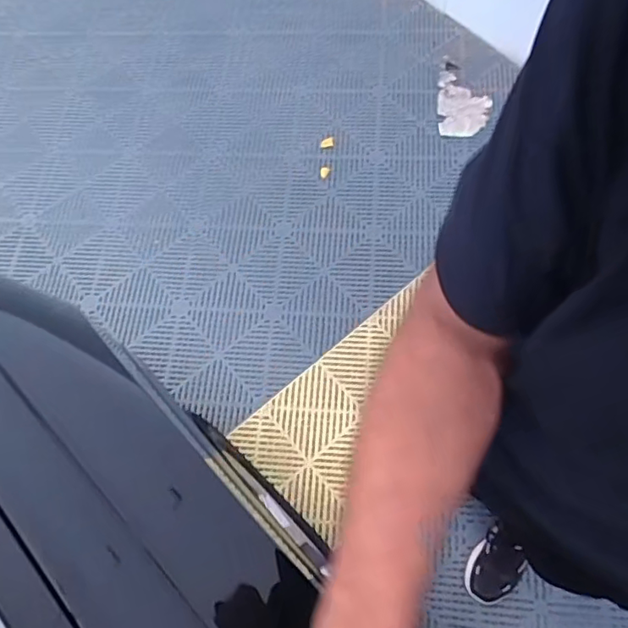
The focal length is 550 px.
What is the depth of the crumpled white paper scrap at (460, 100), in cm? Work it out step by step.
Edges: (446, 57), (446, 137)
True size ≈ 25.4 cm
Size in the image = 137 - 57 = 80 px
Distance from the camera = focal length · true size / size in the image = 550 · 25.4 / 80 = 174.6 cm
